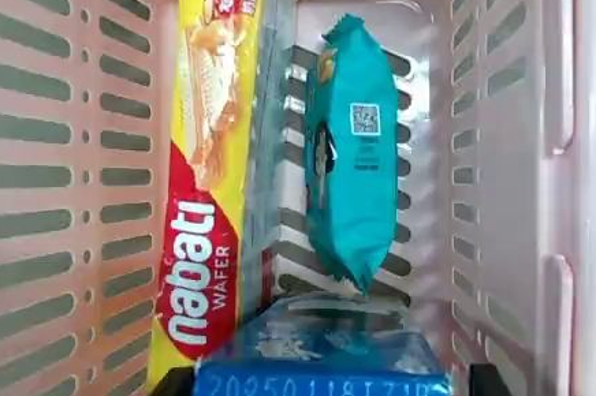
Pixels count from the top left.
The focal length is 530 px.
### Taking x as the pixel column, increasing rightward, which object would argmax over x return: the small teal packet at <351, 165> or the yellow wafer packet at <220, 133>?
the small teal packet

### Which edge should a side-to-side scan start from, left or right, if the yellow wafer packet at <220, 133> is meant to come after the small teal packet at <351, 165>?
right

